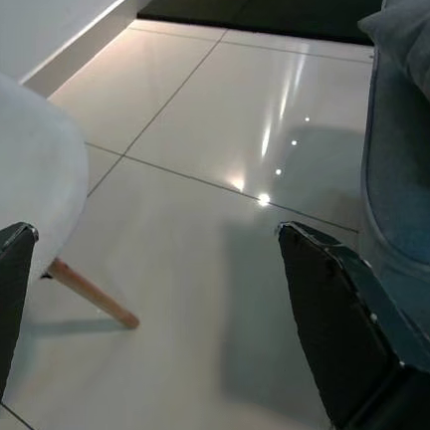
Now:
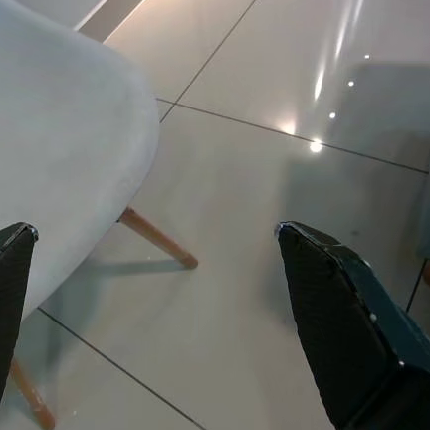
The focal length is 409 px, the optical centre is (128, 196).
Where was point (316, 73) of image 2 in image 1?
[262, 132]
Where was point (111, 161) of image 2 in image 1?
[34, 214]
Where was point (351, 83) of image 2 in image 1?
[294, 142]
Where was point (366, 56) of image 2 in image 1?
[306, 119]
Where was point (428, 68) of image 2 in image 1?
[359, 133]
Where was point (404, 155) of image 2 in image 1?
[341, 215]
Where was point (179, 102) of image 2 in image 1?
[127, 154]
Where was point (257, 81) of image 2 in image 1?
[203, 137]
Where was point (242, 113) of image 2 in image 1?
[188, 168]
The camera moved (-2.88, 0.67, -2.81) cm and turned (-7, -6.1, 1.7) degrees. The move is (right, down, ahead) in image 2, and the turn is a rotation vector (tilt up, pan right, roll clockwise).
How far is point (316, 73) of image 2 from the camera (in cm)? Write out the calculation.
Same point in image 1: (262, 132)
Lens distortion: small
With the camera's turn undone = (262, 132) rotated by (7, 6.1, -1.7) degrees = (314, 71)
Parallax in x = 314 − 316 = -2 px, too small to triangulate
Depth ≈ 93.1 cm
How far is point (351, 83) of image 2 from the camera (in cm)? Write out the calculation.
Same point in image 1: (294, 142)
Lens distortion: small
With the camera's turn undone = (294, 142) rotated by (7, 6.1, -1.7) degrees = (350, 80)
Parallax in y = 80 − 83 = -3 px, too small to triangulate
Depth ≈ 89.2 cm
